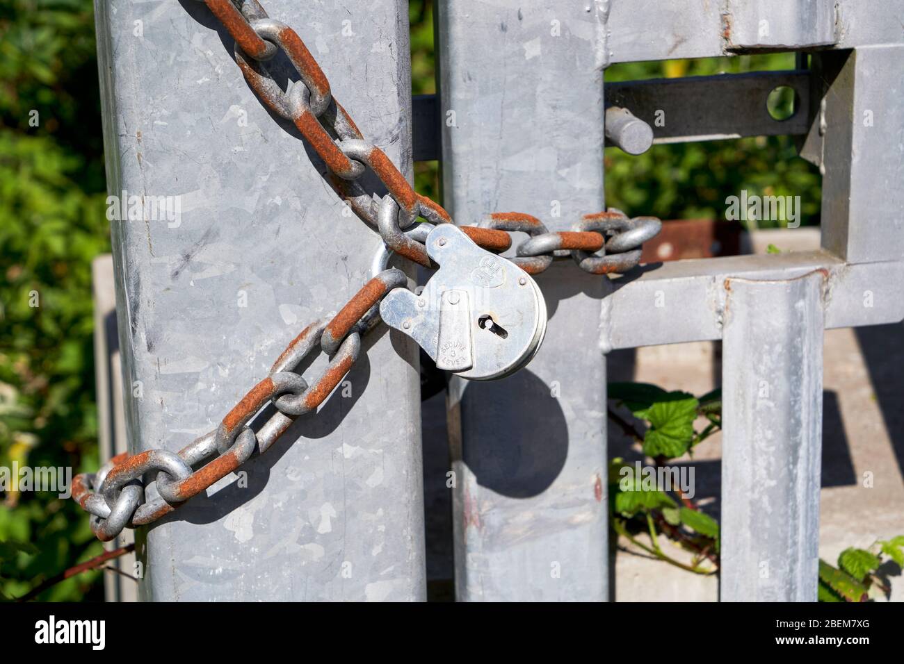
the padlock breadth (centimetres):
7.2
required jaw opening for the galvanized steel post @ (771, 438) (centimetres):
6.3
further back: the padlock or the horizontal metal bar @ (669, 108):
horizontal metal bar
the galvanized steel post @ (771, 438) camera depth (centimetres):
102.6
